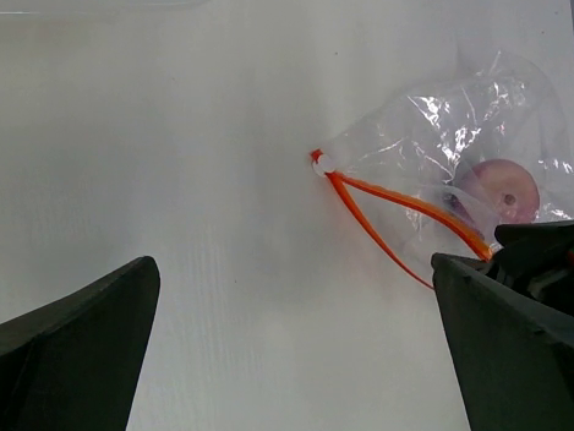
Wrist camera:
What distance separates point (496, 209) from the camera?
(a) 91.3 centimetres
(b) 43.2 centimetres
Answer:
(b)
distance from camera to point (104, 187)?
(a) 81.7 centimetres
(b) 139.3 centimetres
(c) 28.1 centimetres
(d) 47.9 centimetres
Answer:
(c)
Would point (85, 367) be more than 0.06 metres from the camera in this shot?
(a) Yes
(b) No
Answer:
(a)
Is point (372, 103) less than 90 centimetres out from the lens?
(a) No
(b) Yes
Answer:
(b)
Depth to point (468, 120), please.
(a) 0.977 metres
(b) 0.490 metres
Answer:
(b)
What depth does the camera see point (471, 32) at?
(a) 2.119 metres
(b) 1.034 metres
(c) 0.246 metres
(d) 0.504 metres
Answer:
(d)
